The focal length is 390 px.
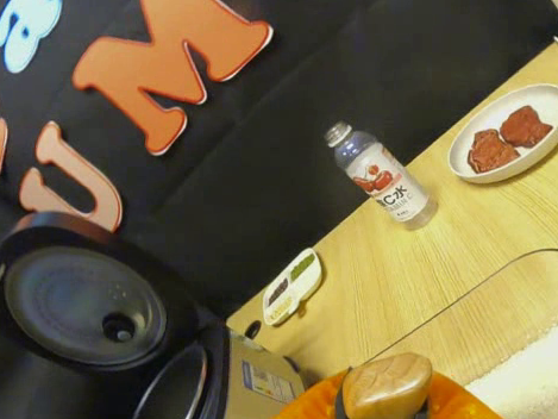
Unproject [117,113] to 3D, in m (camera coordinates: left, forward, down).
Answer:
(0.358, 0.740, -0.222)

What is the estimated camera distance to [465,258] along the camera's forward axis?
1.240 ft

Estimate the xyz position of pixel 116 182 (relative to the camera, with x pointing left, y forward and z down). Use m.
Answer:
(0.382, 0.820, -0.066)

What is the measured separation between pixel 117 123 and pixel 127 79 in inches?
4.24

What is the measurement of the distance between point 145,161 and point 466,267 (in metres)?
0.675

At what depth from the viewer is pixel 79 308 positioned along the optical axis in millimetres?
395

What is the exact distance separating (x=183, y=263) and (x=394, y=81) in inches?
26.41

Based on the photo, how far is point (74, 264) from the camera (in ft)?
1.210

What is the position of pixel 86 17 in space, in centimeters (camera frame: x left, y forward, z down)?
(45.8, 65.1, -45.3)

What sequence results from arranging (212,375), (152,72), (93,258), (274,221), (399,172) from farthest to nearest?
1. (274,221)
2. (152,72)
3. (399,172)
4. (93,258)
5. (212,375)

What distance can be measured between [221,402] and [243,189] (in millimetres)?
569

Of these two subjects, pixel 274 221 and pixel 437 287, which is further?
pixel 274 221

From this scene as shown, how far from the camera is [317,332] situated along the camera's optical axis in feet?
1.744

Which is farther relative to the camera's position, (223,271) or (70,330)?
(223,271)

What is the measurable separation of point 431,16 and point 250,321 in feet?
2.614

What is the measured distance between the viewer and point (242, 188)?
0.800 metres

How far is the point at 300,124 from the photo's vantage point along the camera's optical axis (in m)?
0.727

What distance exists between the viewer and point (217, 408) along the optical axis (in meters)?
0.275

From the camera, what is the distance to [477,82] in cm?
64.9

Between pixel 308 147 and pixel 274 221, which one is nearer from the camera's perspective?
pixel 308 147

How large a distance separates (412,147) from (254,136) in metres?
0.321

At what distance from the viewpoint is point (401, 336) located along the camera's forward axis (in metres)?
0.375

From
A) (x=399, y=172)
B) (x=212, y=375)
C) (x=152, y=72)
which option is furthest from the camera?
(x=152, y=72)
